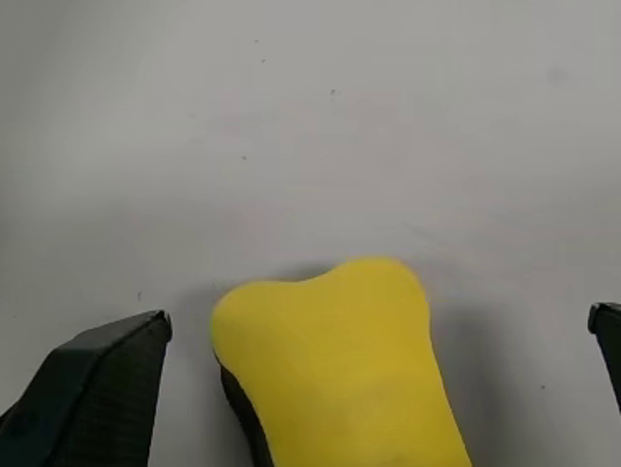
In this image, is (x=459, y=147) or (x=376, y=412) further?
(x=459, y=147)

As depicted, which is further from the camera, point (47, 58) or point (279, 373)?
point (47, 58)

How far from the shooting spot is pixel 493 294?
0.130 metres

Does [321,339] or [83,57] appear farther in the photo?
[83,57]

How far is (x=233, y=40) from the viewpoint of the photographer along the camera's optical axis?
16.3 centimetres

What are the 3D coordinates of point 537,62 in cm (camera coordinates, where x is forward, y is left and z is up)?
(17.0, -5.8, 4.3)

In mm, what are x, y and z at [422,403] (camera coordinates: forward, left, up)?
(103, -18, -27)

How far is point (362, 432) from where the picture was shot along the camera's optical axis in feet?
0.325

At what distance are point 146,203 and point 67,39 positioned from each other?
5.3cm

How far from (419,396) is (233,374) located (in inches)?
1.18

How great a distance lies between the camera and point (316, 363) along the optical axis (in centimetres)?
10.5

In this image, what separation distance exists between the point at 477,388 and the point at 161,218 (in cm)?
7.0

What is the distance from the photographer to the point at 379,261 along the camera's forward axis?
0.117m

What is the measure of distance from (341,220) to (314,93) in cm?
3.6

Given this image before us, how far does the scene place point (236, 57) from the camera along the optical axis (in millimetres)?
161

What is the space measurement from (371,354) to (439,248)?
0.124 ft

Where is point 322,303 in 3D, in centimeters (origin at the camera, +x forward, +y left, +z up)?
(11.2, -0.2, -1.2)

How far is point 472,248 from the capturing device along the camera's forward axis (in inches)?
5.39

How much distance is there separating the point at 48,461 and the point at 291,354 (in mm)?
50

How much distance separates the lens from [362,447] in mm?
98

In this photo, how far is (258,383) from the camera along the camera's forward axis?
4.05 inches
